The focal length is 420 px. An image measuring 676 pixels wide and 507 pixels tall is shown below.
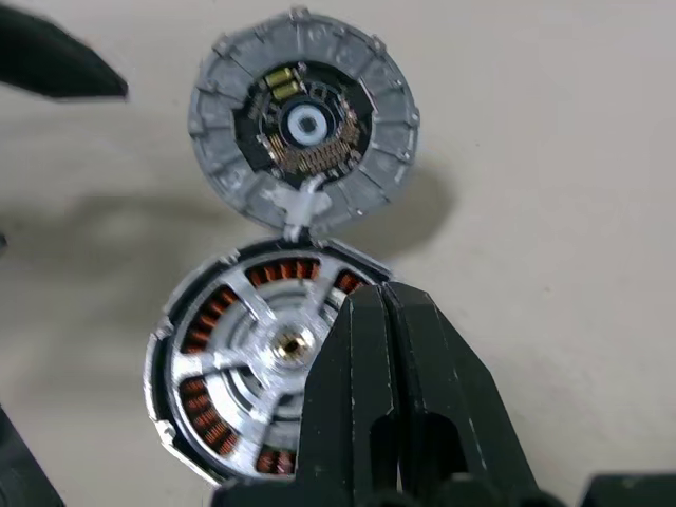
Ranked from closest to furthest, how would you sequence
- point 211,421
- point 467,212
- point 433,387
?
point 433,387, point 211,421, point 467,212

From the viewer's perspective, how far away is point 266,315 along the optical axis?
0.143 m

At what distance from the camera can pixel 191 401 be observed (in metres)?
0.131

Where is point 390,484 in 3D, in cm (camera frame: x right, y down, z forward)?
(0.8, 3.3, 6.1)

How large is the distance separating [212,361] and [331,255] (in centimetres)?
5.7

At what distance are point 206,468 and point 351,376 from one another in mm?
81

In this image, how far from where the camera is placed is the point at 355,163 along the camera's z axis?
174mm

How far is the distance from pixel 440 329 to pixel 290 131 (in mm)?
122

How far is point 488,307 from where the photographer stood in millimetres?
185

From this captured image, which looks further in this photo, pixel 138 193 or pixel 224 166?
pixel 138 193

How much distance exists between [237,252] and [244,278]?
0.040ft

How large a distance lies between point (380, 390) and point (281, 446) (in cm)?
7.1

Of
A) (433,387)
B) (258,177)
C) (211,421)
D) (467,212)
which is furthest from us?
(467,212)

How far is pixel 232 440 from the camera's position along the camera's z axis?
0.124 m

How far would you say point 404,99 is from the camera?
0.176m

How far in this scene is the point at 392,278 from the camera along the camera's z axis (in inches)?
5.67

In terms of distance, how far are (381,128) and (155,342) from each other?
0.121 m

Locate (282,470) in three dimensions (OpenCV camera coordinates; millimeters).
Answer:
(-14, 61, 118)

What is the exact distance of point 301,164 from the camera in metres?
0.171

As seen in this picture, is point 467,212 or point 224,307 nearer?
point 224,307

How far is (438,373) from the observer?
0.220 feet

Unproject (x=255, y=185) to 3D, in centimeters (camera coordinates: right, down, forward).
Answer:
(-3.1, -2.8, 16.3)

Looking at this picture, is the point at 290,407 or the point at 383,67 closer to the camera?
the point at 290,407
